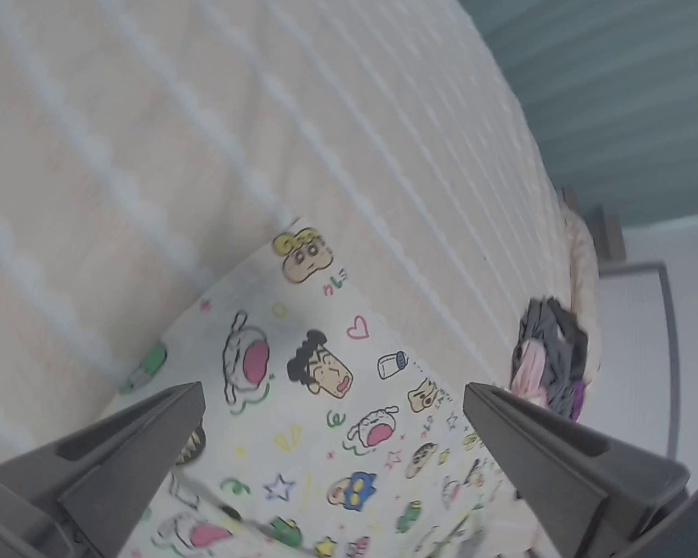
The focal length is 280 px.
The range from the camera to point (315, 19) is 10.0 in.
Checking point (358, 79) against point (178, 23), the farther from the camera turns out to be point (358, 79).
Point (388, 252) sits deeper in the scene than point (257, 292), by 3.7 in.
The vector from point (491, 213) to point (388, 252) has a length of 12.4 in.
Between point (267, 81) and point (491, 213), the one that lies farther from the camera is point (491, 213).
